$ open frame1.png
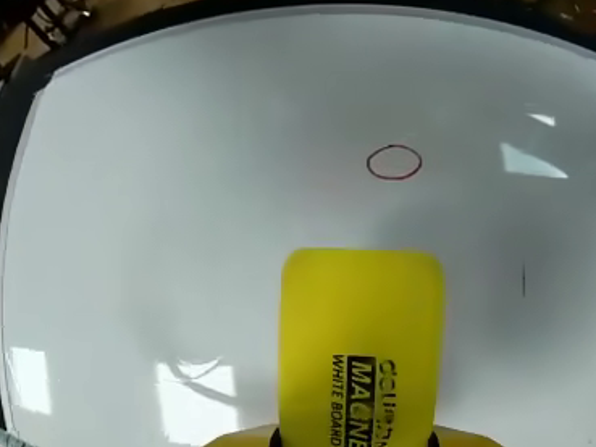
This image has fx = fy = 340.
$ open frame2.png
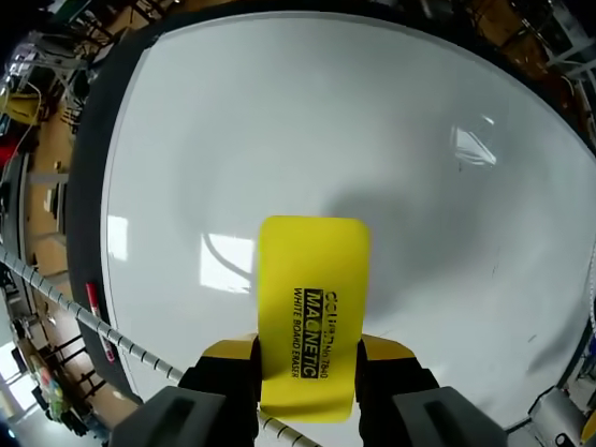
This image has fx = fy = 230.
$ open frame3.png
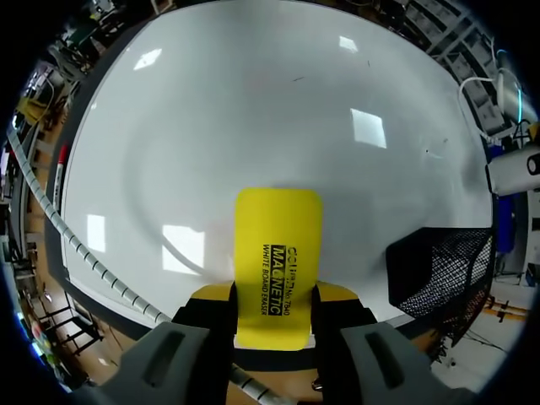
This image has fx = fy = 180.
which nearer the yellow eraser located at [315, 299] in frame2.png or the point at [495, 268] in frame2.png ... the yellow eraser located at [315, 299] in frame2.png
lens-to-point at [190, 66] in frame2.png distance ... 18.7cm
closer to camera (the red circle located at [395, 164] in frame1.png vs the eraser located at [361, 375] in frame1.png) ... the eraser
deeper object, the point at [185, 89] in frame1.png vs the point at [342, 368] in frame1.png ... the point at [185, 89] in frame1.png
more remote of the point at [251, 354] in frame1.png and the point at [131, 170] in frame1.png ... the point at [131, 170] in frame1.png
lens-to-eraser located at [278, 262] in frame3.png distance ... 8.9cm
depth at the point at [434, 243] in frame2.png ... 16.7cm
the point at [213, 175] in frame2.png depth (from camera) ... 18.7cm
